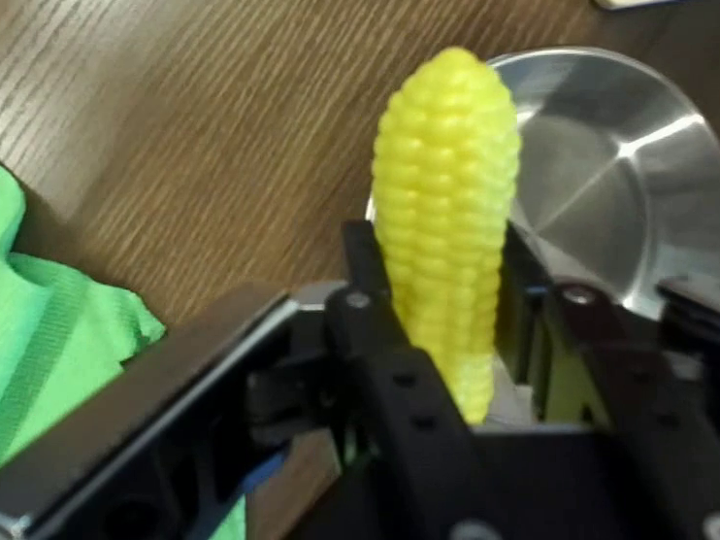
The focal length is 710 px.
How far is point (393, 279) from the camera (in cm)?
15.8
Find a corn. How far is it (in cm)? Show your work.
Pixel: (446, 140)
Edges: (375, 225), (503, 240)
Apparent span = sqrt((503 - 375)^2 + (240 - 225)^2) = 129 px
Actual span ≈ 2.8 cm
Depth = focal length * actual span / apparent span = 710 * 2.8 / 129 = 15.4 cm
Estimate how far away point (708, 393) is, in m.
0.115
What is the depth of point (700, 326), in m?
0.119
